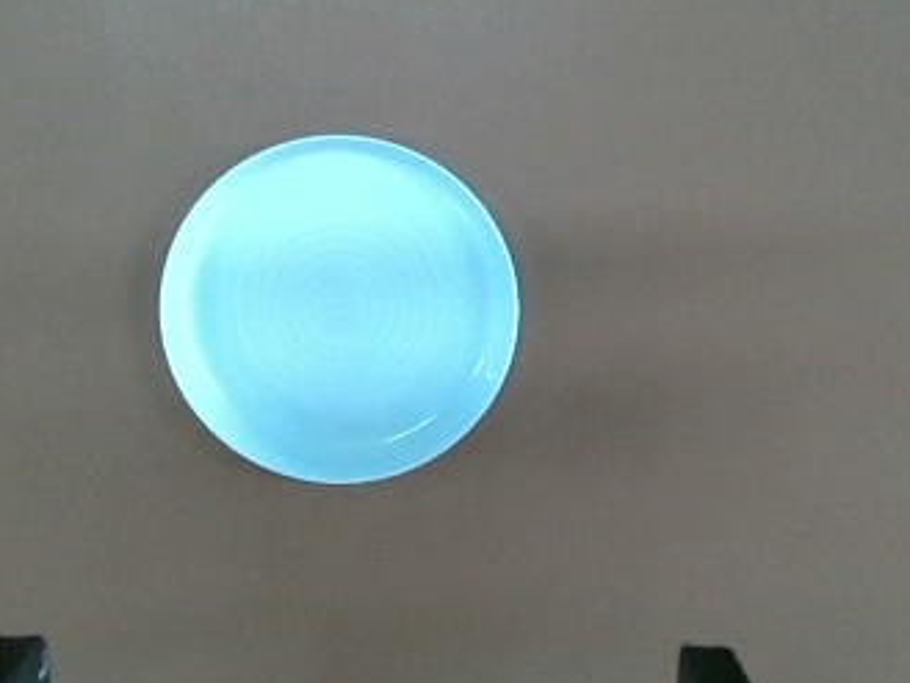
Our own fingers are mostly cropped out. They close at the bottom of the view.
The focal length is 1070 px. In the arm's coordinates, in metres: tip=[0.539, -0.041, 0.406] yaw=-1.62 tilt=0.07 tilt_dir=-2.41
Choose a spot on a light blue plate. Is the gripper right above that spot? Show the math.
Light blue plate: pixel (341, 277)
Where the gripper would land: (377, 267)
Offset right in the picture ≈ -0.019 m
Offset up in the picture ≈ -0.005 m
Picture right, in the arm's axes = (cos(yaw), sin(yaw)) = (cos(-1.62), sin(-1.62)) = (-0.049, -0.999)
Picture up, in the arm's axes = (-sin(yaw), cos(yaw)) = (0.999, -0.049)
Move = offset right × picture right + offset up × picture up = -0.019 × (-0.049, -0.999) + (-0.005) × (0.999, -0.049) = (-0.004, 0.019) m
New position = tip + move = (0.539, -0.041) + (-0.004, 0.019) = (0.535, -0.022) m
Distance to move = √((-0.004)² + 0.019²) = 0.019 m
Lined up (within 0.02 m)? 0.019 < 0.02, so yes
